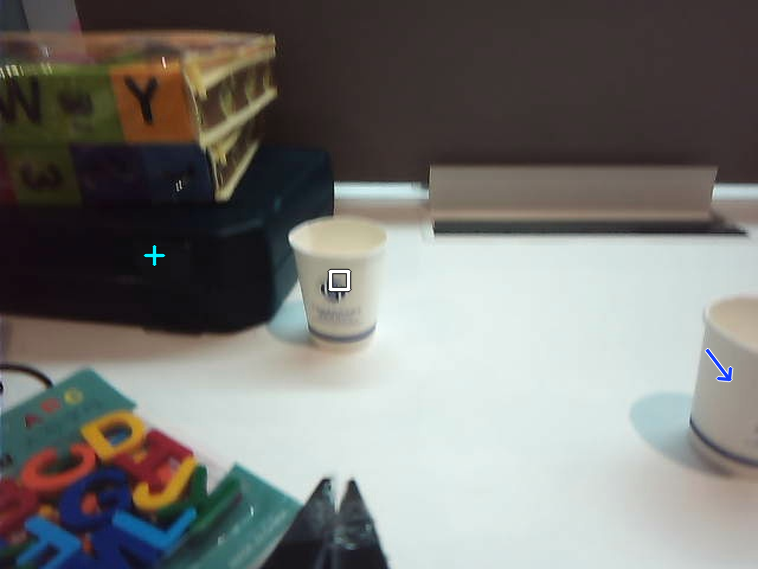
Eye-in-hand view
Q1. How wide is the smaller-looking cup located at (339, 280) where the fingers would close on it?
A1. Roughly 5.9 cm.

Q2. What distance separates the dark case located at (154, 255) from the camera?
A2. Roughly 40.5 cm.

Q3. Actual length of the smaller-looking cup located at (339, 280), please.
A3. Roughly 9.6 cm.

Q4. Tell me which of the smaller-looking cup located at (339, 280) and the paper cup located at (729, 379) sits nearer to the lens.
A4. The paper cup.

